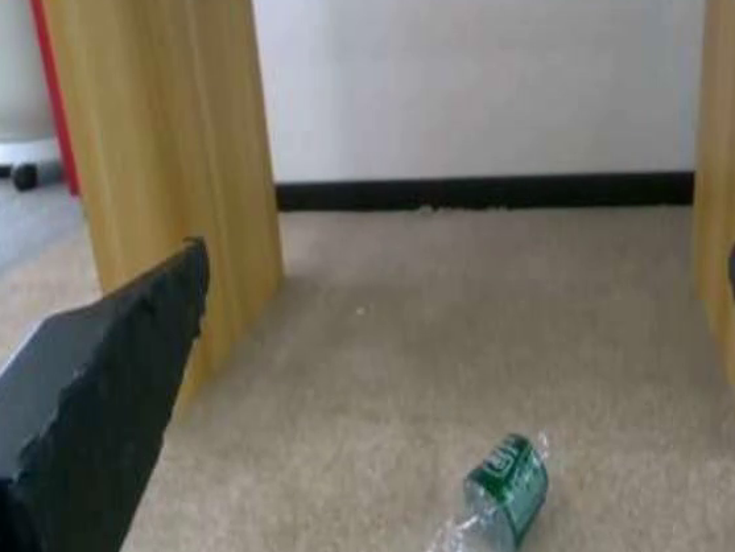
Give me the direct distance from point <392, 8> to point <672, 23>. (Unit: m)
0.475

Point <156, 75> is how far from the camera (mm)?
733

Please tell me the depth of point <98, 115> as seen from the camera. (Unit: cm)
64.9

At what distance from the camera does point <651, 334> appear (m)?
0.770

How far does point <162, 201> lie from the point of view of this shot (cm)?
75.3

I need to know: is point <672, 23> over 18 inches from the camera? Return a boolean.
true

